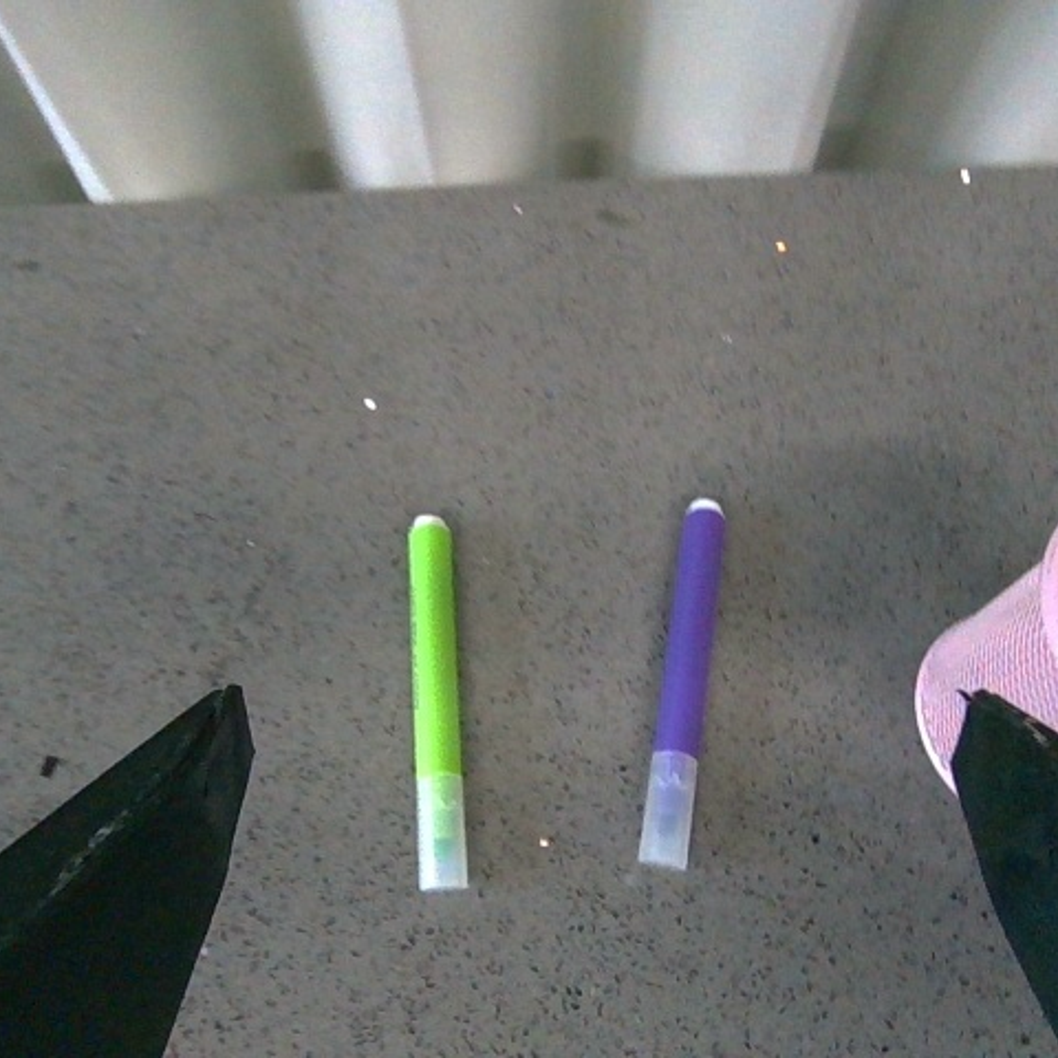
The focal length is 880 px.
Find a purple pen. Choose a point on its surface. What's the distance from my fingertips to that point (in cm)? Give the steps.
Where the fingertips would meet: pixel (588, 727), depth ≈ 10.2 cm
Purple pen: pixel (666, 836), depth ≈ 27.9 cm
Forward = object depth - fingertip depth = 27.9 - 10.2 = 17.7 cm
Right of the fingertips ≈ 4.1 cm
Down from the fingertips ≈ 7.2 cm
Distance = √(forward² + right² + down²) = √(17.7² + 4.1² + 7.2²) = 19.5 cm
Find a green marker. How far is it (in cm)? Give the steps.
Position in the image: (430, 541)
Opposite edges: (432, 516), (443, 888)
Apparent span = √((443 - 432)² + (888 - 516)²) = 372 px
True span ≈ 13.1 cm
Depth = focal length · true span / apparent span = 880 · 13.1 / 372 = 31.0 cm
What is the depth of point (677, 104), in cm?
40.8
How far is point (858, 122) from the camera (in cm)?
45.2
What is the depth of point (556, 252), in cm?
41.0
